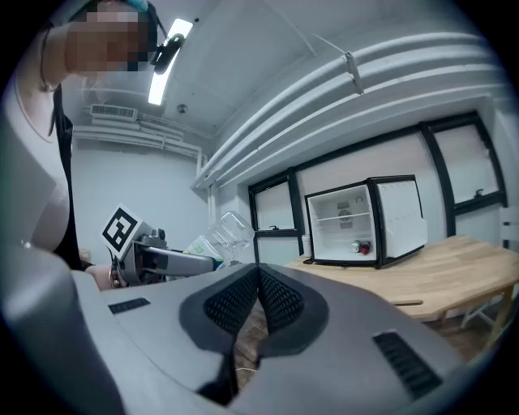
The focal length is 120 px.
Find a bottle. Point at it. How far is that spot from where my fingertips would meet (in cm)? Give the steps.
Where the fingertips would meet: pixel (252, 262), depth ≈ 10.7 cm
Bottle: pixel (231, 233), depth ≈ 18.2 cm
Ahead = object depth − fingertip depth = 18.2 − 10.7 = 7.5 cm
Right of the fingertips ≈ -3.7 cm
Down from the fingertips ≈ -0.9 cm
Distance = √(ahead² + right² + down²) = √(7.5² + (-3.7)² + (-0.9)²) = 8.4 cm
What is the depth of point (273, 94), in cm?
146.6
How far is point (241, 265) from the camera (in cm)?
10.0
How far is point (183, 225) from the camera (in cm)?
213.9
